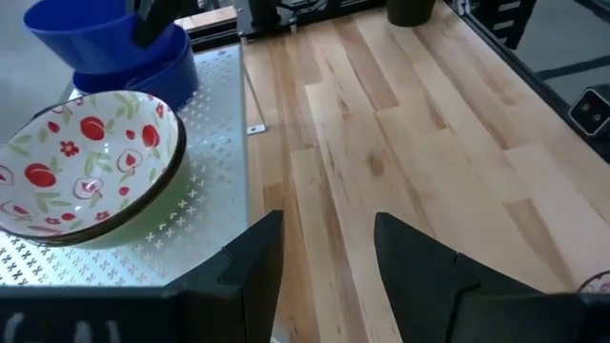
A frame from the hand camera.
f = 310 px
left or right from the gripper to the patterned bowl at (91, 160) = left
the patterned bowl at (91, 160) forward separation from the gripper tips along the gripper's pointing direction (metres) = 0.14
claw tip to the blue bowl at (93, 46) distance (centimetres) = 26
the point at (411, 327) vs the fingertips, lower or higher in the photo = lower
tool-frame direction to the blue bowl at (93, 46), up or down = up
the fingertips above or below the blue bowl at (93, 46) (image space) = below
